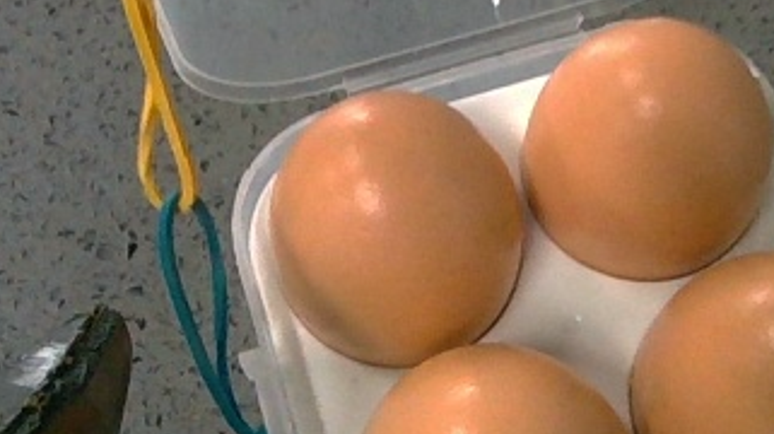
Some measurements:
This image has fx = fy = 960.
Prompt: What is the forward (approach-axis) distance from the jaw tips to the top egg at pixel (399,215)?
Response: about 1.6 in

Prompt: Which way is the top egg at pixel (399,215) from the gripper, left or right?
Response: left

